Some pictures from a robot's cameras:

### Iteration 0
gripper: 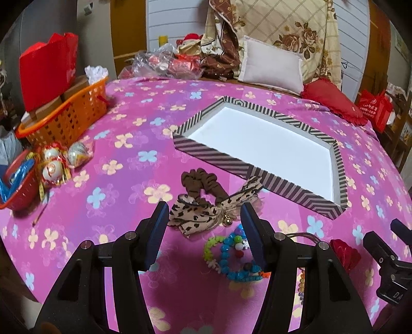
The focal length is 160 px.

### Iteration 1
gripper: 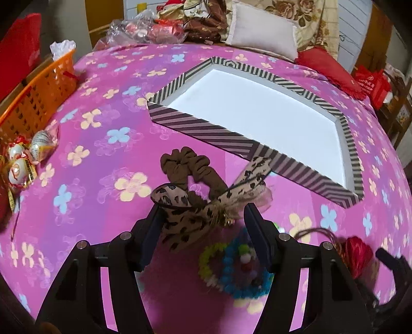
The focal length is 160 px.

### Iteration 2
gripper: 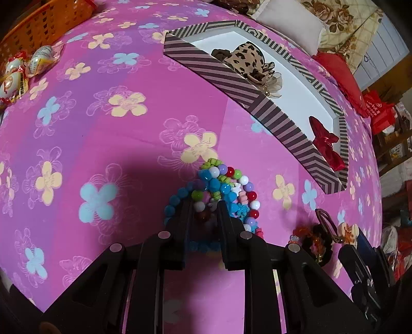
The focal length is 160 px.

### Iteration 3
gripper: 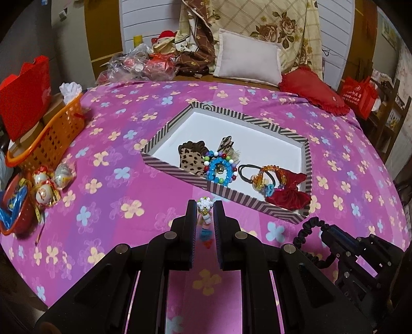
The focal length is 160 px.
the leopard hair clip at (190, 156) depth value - 28 cm
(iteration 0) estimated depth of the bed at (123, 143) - 30 cm
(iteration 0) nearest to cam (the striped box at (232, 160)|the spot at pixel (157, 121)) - the striped box at (232, 160)
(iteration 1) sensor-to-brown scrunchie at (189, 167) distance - 16 cm
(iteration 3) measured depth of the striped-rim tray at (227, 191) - 25 cm
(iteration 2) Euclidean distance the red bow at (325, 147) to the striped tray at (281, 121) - 10 cm
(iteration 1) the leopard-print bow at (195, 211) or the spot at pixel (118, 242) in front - the spot at pixel (118, 242)
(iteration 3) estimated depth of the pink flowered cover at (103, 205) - 25 cm
